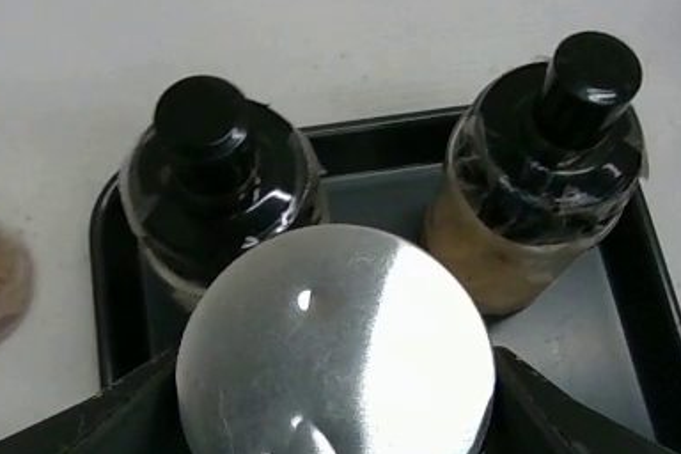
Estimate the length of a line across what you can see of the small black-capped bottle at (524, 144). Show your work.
Physical size: about 6.0 cm
Edges: (481, 94), (603, 235)
Apparent size = sqrt((603 - 481)^2 + (235 - 94)^2) = 186 px
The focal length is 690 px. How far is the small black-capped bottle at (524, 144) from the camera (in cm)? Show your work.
Distance from the camera = focal length * physical size / apparent size = 690 * 6.0 / 186 = 22.3 cm
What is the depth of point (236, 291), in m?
0.125
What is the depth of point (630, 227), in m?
0.310
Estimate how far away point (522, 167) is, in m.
0.208
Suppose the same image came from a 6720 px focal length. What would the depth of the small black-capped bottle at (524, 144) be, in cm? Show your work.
Distance from the camera = focal length * physical size / apparent size = 6720 * 6.0 / 186 = 216.8 cm
